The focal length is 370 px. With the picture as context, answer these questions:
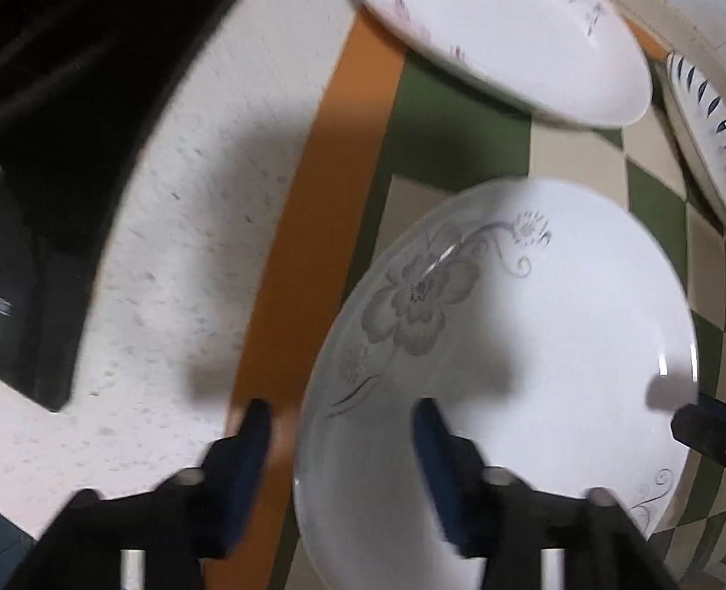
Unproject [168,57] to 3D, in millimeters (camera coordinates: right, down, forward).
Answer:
(-79, -101, 113)

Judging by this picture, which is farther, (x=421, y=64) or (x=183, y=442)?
(x=421, y=64)

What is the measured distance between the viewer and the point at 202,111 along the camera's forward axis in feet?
0.369

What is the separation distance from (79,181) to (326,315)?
0.357 feet

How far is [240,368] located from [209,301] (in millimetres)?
23

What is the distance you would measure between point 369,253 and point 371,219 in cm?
1.1

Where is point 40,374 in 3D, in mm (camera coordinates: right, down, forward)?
(-120, 29, 94)

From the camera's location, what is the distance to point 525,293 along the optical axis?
117mm

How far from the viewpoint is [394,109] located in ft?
0.407

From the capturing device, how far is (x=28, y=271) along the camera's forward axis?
97mm

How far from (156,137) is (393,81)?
0.302 feet

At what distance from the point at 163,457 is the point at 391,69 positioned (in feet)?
0.543

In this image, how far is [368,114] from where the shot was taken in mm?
122

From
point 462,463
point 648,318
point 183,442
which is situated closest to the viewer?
point 462,463

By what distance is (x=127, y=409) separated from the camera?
0.098 m

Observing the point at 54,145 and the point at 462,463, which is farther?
the point at 54,145

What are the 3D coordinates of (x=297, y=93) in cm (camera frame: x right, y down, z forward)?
(-2.3, -7.5, 11.9)

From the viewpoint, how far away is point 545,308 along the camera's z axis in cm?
12.0

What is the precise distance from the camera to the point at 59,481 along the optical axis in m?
0.089

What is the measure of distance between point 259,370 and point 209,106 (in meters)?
0.096

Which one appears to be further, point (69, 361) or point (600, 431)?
point (600, 431)

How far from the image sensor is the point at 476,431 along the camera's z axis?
0.377 ft

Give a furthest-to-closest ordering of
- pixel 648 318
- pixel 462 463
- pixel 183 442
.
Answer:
pixel 648 318, pixel 183 442, pixel 462 463
